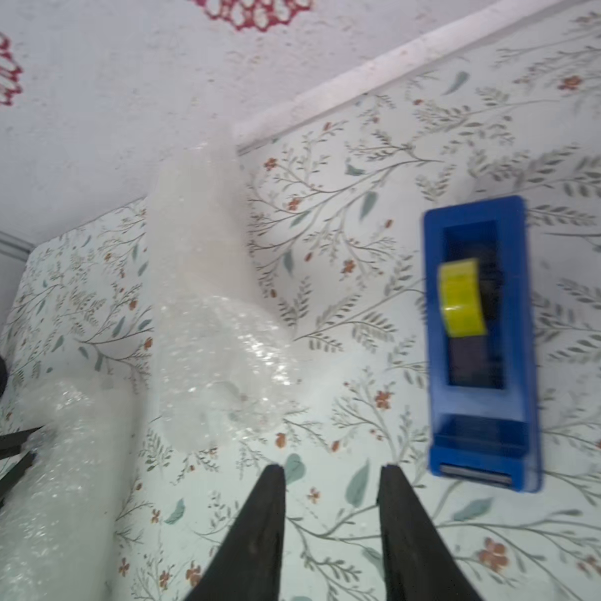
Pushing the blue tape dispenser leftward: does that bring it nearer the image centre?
Yes.
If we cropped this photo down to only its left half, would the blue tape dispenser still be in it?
No.
